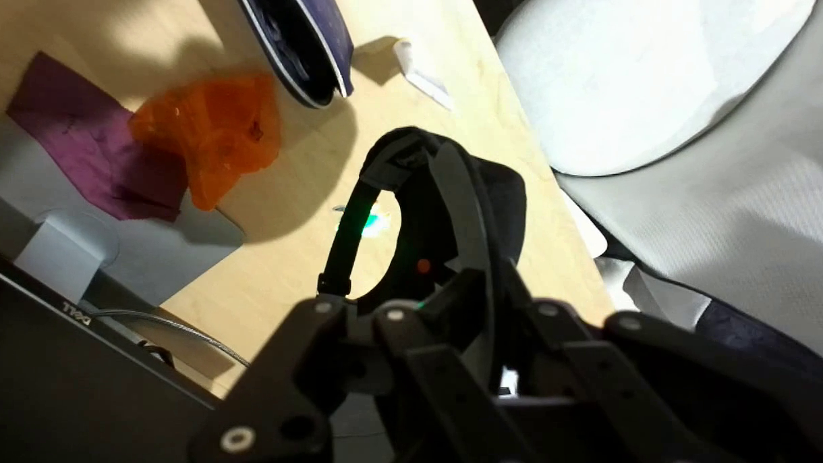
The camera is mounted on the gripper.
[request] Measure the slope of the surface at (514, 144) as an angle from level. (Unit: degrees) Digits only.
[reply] 0
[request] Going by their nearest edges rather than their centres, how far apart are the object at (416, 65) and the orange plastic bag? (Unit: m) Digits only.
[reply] 0.119
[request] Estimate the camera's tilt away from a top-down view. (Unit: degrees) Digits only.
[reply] 38
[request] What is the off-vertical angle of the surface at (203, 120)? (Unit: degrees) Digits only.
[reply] 67
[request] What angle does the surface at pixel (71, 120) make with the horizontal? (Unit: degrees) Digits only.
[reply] 25
